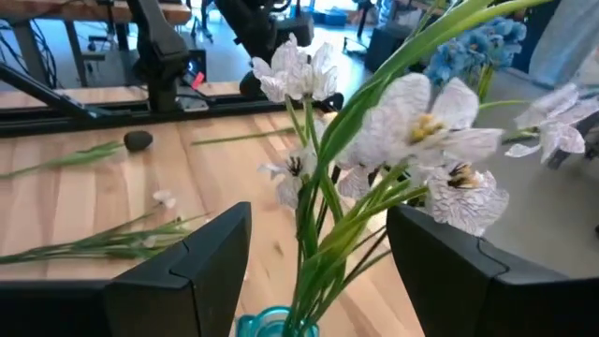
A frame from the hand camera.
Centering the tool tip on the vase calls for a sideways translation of 30 millimeters to the left.
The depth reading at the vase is 206 millimeters.
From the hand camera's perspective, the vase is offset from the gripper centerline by 117 millimeters down.
